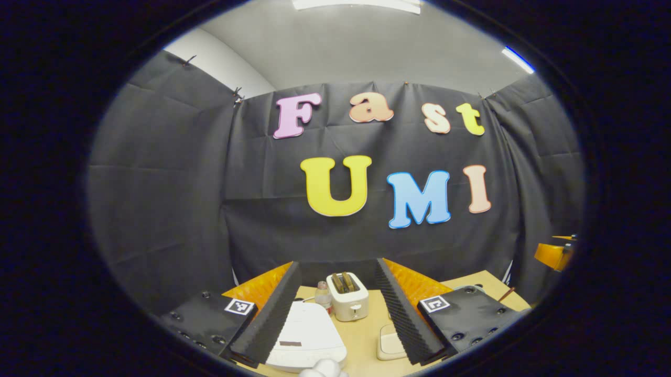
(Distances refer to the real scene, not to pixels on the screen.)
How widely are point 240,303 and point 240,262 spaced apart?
1.09 meters

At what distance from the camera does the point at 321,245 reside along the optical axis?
0.85 metres

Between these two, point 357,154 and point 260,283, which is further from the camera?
point 357,154

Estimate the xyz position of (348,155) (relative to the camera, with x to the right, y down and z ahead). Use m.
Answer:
(0.070, -0.214, 0.870)

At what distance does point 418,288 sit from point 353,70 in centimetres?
324.4

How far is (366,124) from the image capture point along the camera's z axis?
2.878 feet

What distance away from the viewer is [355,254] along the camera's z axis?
83.8 cm

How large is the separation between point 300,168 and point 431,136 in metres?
0.79

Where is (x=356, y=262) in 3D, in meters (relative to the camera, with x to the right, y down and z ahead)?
(0.112, 0.449, 0.836)

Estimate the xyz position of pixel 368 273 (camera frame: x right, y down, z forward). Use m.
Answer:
(0.184, 0.531, 0.830)

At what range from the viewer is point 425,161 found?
0.82 metres

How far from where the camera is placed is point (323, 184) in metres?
0.86

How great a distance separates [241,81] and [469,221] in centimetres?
336.1

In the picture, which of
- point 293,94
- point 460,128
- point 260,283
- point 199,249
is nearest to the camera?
point 260,283

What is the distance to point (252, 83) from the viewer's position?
2071 mm

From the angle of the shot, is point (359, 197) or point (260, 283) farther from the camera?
point (359, 197)

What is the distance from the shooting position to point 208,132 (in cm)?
79.4

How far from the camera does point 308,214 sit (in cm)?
86.6

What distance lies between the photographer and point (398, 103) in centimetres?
86.0

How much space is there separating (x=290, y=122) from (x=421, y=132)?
31.47 inches

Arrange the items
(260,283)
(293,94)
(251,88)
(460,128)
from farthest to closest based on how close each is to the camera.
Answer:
(251,88)
(293,94)
(460,128)
(260,283)

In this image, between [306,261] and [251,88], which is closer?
[306,261]

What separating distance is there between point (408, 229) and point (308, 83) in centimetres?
332.8
